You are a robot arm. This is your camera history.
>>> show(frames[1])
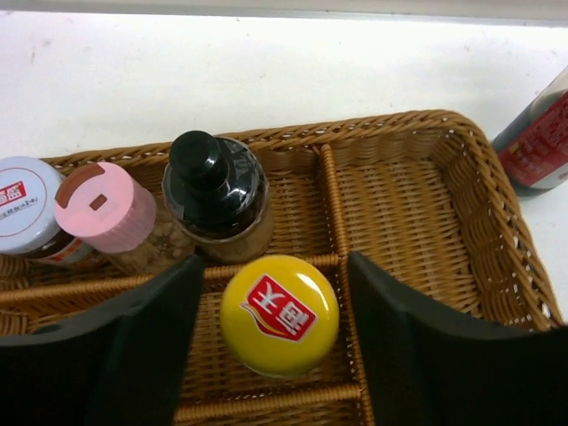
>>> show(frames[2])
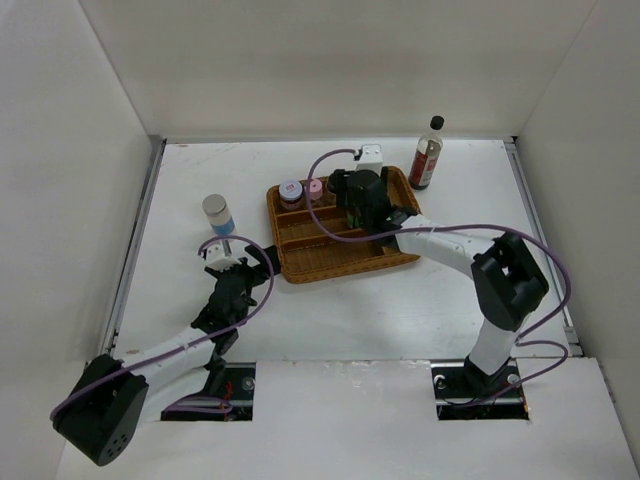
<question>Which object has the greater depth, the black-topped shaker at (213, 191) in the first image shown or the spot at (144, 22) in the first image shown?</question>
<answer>the spot at (144, 22) in the first image shown</answer>
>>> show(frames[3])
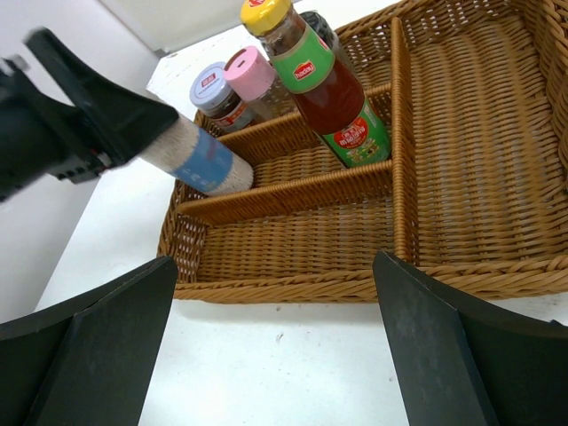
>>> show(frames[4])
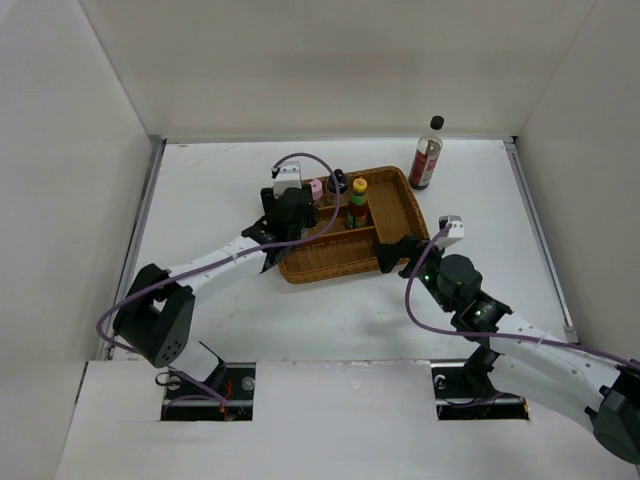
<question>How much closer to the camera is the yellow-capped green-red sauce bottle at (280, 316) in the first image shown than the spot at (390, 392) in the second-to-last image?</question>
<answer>16.7 cm</answer>
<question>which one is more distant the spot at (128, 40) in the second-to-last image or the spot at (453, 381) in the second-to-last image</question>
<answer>the spot at (128, 40) in the second-to-last image</answer>
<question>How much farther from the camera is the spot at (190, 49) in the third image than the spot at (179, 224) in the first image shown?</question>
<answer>54.4 cm</answer>
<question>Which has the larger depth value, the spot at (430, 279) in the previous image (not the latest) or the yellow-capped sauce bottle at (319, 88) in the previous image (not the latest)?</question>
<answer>the yellow-capped sauce bottle at (319, 88) in the previous image (not the latest)</answer>
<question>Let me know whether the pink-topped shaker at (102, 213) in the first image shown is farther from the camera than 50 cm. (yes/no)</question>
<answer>no</answer>
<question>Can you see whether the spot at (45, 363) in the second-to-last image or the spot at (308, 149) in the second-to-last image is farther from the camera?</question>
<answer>the spot at (308, 149) in the second-to-last image</answer>
